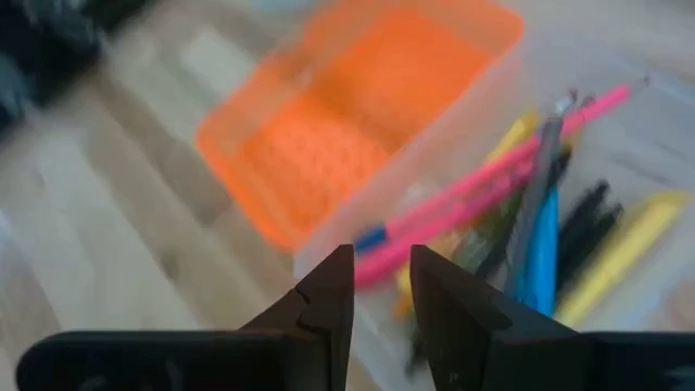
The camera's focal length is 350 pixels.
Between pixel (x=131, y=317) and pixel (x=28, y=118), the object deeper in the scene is pixel (x=28, y=118).
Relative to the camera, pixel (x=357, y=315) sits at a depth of 214 millimeters.
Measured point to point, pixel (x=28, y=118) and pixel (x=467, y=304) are 496 millimeters apart.
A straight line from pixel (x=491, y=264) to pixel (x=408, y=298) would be 52 millimeters long.
